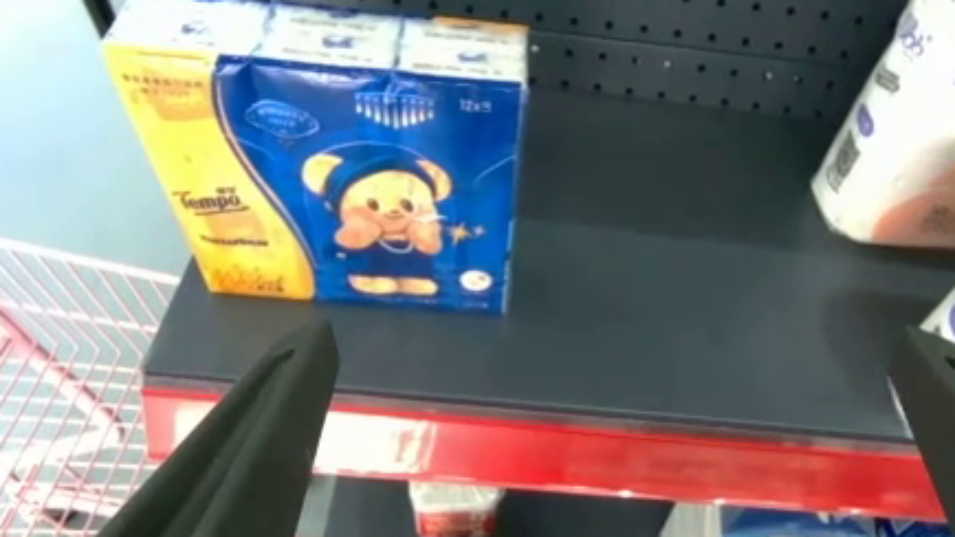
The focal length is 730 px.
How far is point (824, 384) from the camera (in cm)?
40.7
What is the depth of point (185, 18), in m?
0.286
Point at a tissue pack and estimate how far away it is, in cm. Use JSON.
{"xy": [328, 117], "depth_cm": 29.7}
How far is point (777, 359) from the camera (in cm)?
41.3
